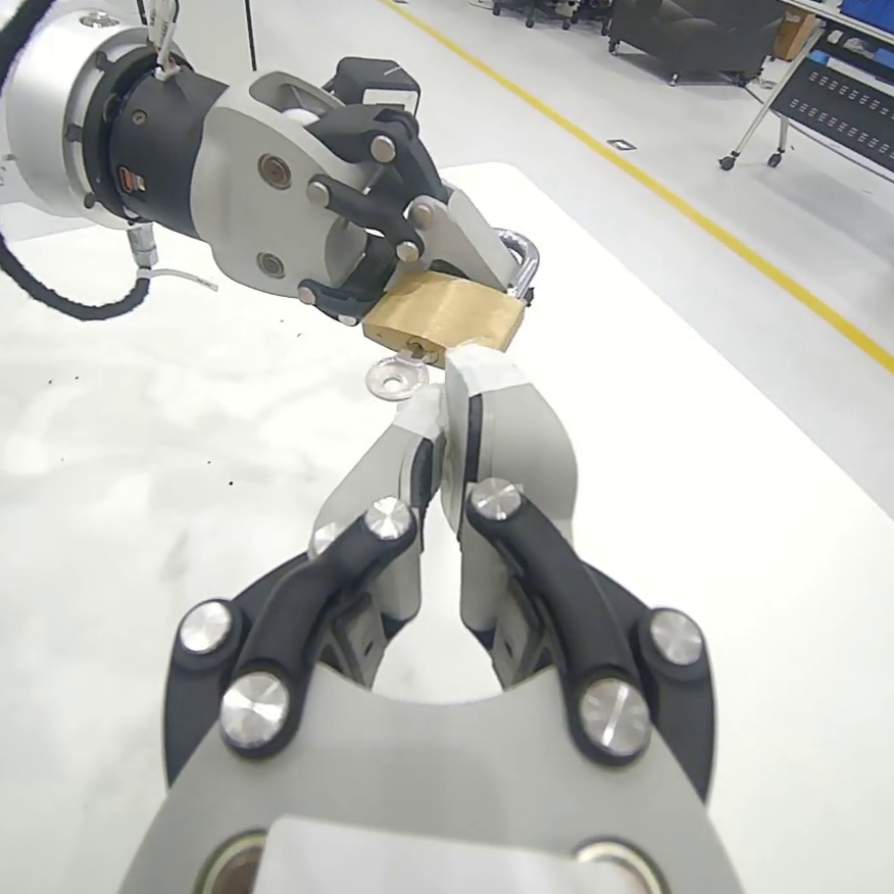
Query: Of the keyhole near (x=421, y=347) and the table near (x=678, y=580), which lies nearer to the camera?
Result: the keyhole
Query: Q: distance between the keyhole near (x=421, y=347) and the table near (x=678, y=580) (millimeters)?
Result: 251 millimeters
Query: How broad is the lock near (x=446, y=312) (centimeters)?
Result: 3.2 centimeters
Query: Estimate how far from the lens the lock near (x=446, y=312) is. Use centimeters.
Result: 16.3 centimeters
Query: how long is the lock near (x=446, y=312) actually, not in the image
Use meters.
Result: 0.048 meters
